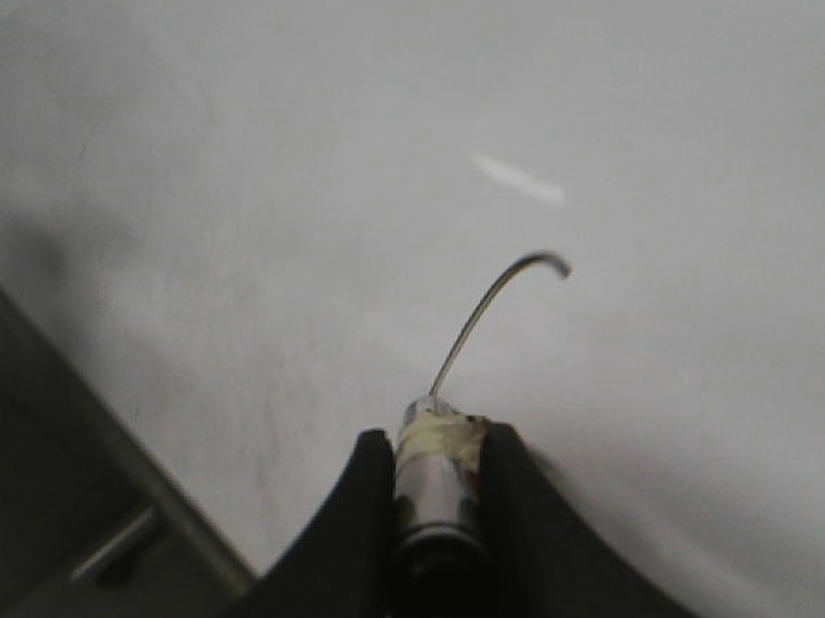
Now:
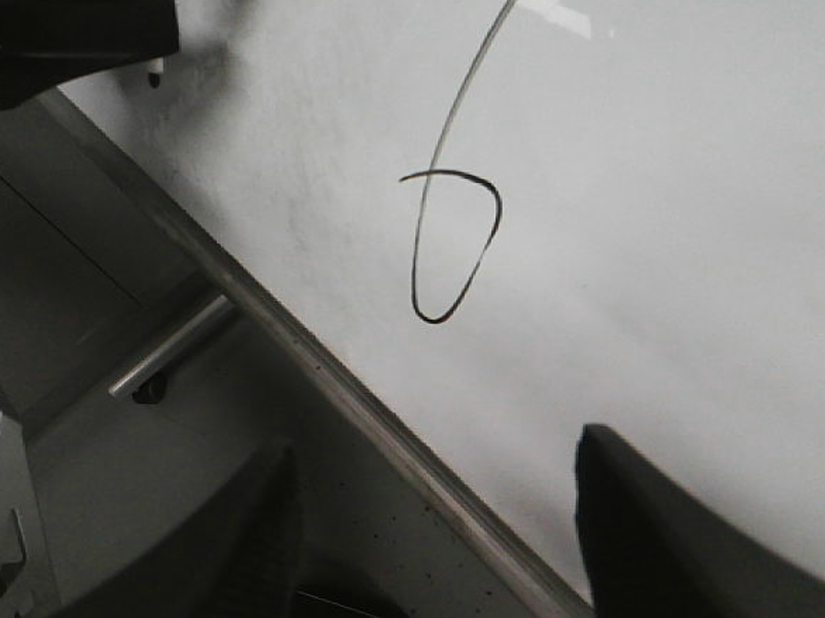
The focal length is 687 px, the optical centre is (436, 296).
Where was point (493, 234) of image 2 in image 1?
hidden
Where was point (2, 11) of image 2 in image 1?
out of view
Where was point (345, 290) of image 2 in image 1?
hidden
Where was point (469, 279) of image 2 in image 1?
hidden
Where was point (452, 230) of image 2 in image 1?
hidden
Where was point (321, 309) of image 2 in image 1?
hidden
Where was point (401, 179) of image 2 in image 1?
hidden
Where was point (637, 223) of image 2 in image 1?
hidden
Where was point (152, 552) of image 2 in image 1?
on the gripper
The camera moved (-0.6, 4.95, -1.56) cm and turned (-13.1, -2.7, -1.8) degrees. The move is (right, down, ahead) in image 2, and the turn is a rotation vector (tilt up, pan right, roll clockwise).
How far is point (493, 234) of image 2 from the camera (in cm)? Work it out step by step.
In image 1: hidden, so can't triangulate
Estimated depth ≈ 24.1 cm
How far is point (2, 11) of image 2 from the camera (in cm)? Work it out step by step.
In image 1: out of view, so can't triangulate
Estimated depth ≈ 24.7 cm
